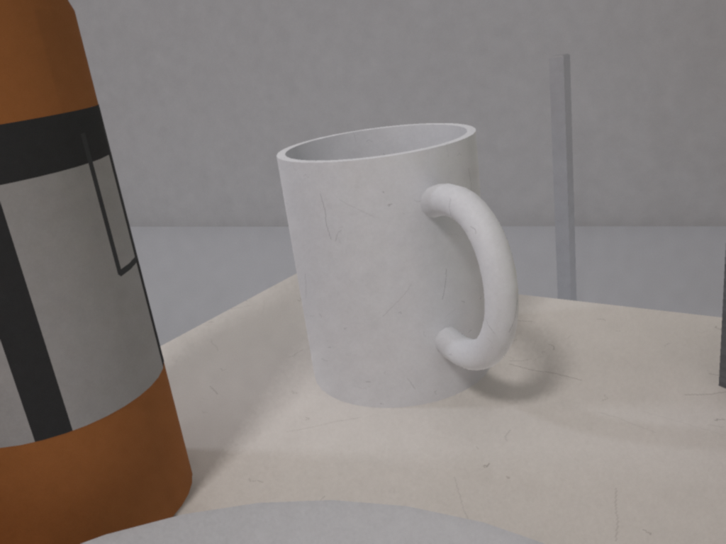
### Between point <697, 503> and point <146, 249>, which is further from where the shot was taken? Format: JSON
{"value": "point <146, 249>"}

### Between point <249, 134> and point <595, 193>, which is further from where the shot was taken? Format: JSON
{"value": "point <249, 134>"}

### Between point <545, 34> and point <490, 278>, which is further from where the shot was taken? Format: JSON
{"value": "point <545, 34>"}

### How far does the camera sit from point <252, 239> in m? Format: JSON
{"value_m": 3.42}

### Q: distance between point <252, 239> and point <490, 278> in m? Format: JSON
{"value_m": 3.29}

### In three-dimensional space, how far apart are point <697, 503> and point <595, 193> in m? Format: JSON
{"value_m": 2.85}

